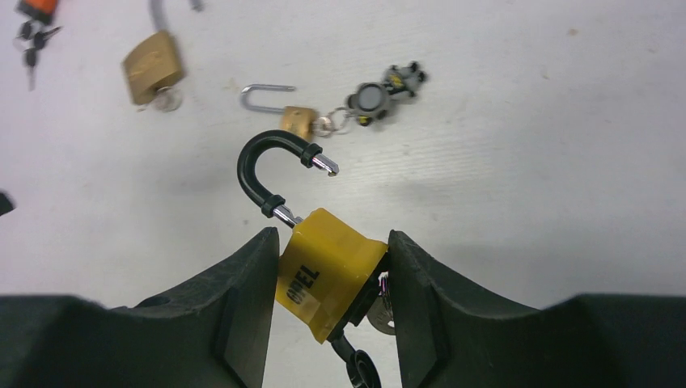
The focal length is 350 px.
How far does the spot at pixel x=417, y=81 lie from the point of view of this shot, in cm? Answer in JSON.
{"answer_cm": 25.0}
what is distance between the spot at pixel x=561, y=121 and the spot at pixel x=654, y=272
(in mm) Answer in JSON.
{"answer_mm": 102}
